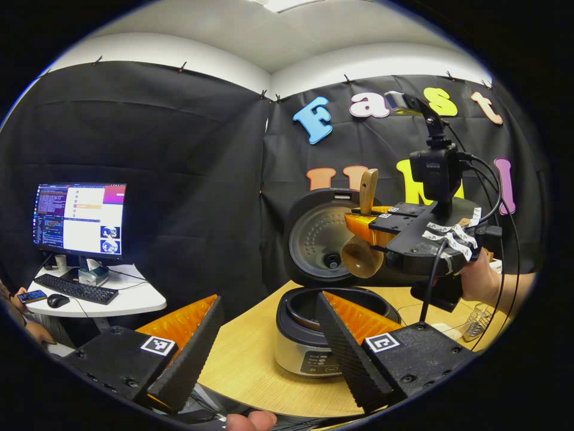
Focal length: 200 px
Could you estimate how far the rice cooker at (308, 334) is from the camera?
0.223 meters from the camera.

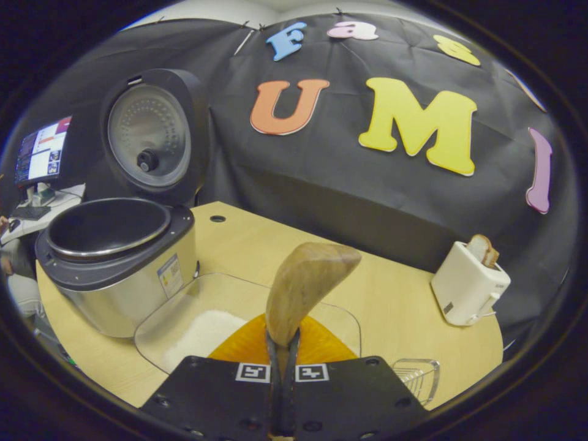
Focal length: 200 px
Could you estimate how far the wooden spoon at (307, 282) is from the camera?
0.087 meters from the camera.

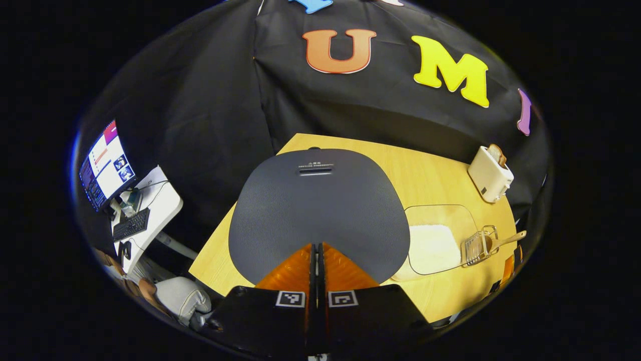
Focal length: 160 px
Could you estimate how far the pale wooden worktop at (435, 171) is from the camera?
0.511 meters from the camera.

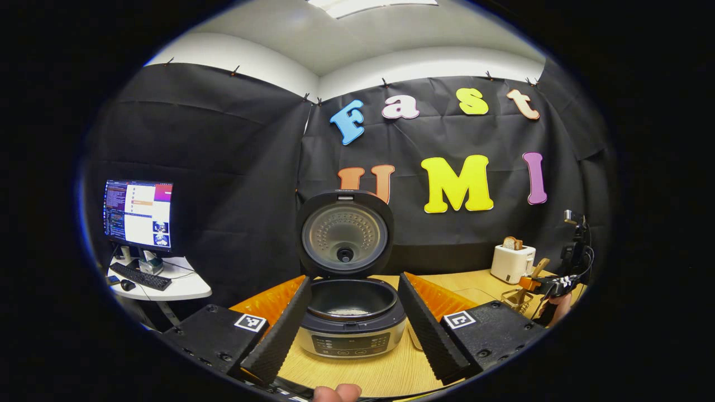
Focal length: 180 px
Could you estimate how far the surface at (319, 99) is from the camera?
1.164 meters from the camera.

